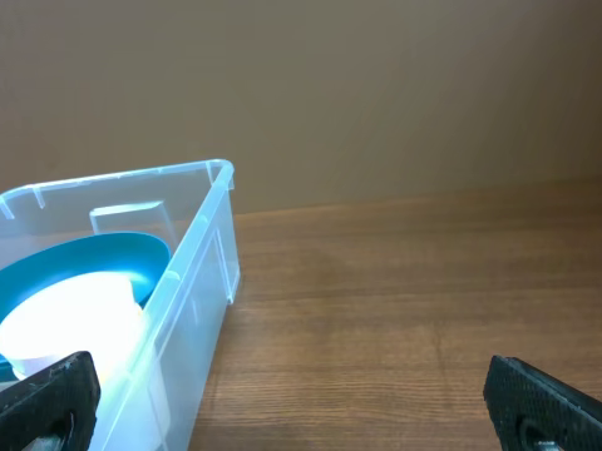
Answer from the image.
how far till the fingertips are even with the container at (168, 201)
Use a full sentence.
The along-axis distance from the fingertips to the container at (168, 201) works out to 36.8 cm.

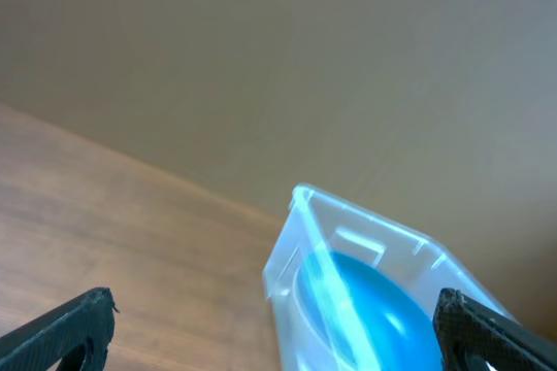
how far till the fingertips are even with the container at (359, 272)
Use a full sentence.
The along-axis distance from the fingertips to the container at (359, 272) works out to 30.8 cm.

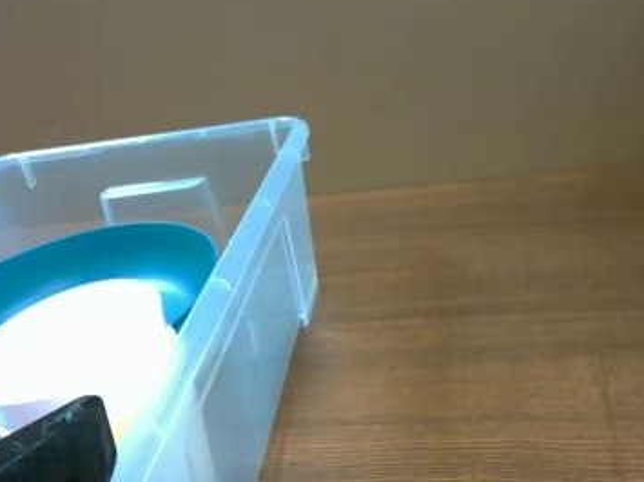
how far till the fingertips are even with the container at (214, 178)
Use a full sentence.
The along-axis distance from the fingertips to the container at (214, 178) works out to 36.8 cm.

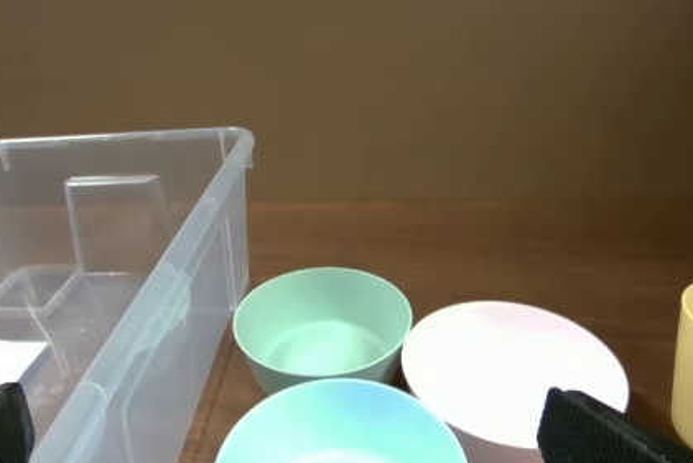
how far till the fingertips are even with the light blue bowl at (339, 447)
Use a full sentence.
The along-axis distance from the fingertips to the light blue bowl at (339, 447) works out to 15.1 cm.

